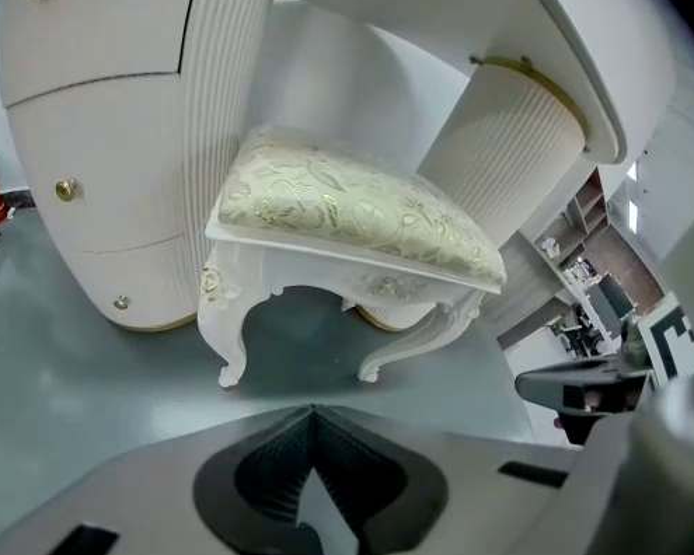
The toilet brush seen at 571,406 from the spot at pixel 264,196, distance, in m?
This image doesn't seem to have a toilet brush in it.
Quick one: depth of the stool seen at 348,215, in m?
~0.141 m
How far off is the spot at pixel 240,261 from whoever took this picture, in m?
~0.142 m
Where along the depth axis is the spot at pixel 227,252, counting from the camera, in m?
~0.135 m
